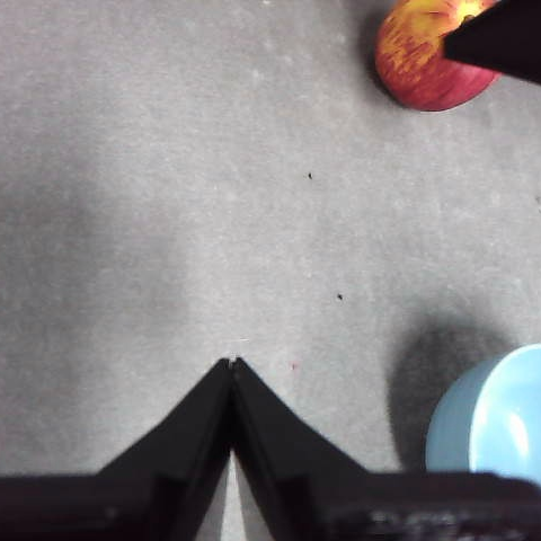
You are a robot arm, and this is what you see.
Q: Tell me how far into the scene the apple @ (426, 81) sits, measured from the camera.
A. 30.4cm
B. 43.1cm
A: A
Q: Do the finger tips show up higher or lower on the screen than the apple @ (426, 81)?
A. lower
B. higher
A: A
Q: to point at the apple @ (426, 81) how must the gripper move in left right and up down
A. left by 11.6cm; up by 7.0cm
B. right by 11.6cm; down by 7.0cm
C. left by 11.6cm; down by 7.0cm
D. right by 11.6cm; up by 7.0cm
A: D
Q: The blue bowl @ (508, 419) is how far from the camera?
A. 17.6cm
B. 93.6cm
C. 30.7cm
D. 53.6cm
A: C
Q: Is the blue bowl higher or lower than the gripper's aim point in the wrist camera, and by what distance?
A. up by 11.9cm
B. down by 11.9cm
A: B
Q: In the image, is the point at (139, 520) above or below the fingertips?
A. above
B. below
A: B
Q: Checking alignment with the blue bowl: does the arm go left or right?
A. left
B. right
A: B
